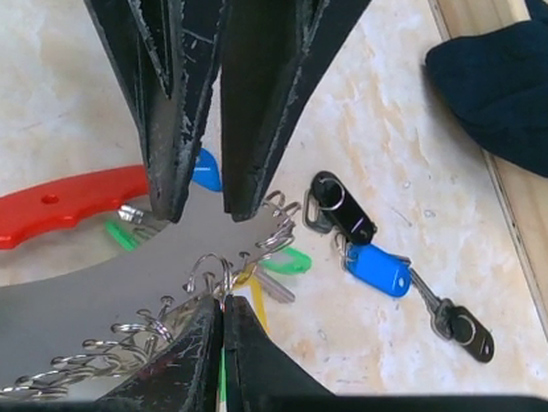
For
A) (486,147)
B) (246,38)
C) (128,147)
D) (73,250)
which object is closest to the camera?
(246,38)

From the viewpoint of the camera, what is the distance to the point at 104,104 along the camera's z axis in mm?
235

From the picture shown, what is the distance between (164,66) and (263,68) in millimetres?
27

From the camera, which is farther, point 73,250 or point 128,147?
point 128,147

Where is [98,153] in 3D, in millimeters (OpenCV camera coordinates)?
(-79, -23, 228)

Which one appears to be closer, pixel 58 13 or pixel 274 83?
pixel 274 83

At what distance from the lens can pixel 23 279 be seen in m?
0.201

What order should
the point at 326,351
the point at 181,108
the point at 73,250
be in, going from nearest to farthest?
the point at 181,108 → the point at 73,250 → the point at 326,351

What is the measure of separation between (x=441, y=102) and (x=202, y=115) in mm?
276

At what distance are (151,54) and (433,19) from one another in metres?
0.299

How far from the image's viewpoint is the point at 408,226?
32.6 cm

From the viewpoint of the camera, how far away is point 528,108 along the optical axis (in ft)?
1.049

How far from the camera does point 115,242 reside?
8.86 inches

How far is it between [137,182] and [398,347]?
0.182 meters

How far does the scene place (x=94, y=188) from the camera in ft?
0.659

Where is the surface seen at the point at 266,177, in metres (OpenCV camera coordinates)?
(-0.002, -0.008, 0.149)

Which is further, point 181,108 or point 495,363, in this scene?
point 495,363

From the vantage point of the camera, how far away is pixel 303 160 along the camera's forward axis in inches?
11.48

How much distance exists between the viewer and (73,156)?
222 millimetres

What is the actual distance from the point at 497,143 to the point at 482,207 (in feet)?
0.181

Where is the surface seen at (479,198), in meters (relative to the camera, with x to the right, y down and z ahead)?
(0.143, -0.005, 0.369)

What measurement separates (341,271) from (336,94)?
10.6cm

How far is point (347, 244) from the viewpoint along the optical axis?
0.294 m
